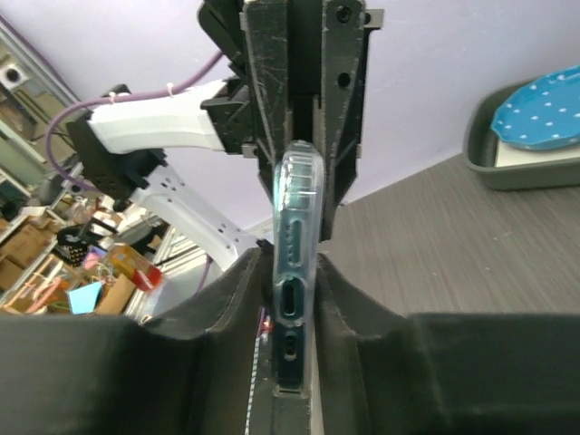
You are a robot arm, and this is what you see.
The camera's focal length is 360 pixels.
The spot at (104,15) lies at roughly 0.645 metres from the camera.
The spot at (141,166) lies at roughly 0.476 metres from the camera.
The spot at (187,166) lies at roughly 0.837 metres from the camera.
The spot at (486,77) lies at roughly 0.678 metres from the camera.
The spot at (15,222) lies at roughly 3.364 metres from the camera.
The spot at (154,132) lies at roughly 0.388 metres from the camera.
